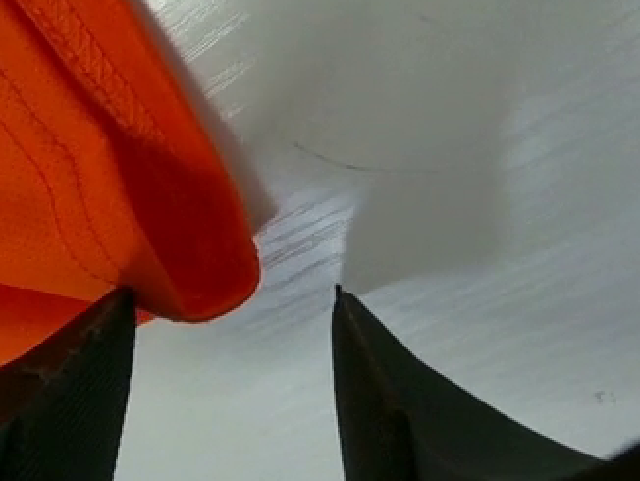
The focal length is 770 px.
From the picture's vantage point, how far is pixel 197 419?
0.181m

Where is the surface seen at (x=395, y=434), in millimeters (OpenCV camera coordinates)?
(8, 21, 85)

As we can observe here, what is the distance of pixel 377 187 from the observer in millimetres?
142

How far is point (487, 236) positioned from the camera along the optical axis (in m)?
0.145

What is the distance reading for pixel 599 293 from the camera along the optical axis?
0.491 ft

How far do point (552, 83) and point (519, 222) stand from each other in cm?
2.7

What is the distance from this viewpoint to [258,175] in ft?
0.471

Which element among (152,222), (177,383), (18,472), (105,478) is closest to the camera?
(18,472)

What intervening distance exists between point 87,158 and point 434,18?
67mm

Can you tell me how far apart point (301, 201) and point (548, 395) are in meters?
0.067

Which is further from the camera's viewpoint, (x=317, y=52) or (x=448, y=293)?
(x=448, y=293)

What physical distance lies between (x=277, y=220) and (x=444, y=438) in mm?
74

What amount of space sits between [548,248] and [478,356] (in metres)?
0.029

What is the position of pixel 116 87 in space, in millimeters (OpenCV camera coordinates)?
(-36, -27, 134)

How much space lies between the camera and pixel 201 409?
0.179 m

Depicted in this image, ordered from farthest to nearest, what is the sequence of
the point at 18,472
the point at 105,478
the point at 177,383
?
1. the point at 177,383
2. the point at 105,478
3. the point at 18,472

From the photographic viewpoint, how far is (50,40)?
0.130m

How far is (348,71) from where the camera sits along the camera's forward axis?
0.130 meters

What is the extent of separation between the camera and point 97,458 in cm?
11.9

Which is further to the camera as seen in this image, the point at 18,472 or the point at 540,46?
the point at 540,46

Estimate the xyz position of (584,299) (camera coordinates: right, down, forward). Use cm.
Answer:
(5.0, 1.1, 15.0)

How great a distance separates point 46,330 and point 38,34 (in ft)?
0.219

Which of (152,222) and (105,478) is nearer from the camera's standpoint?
(105,478)
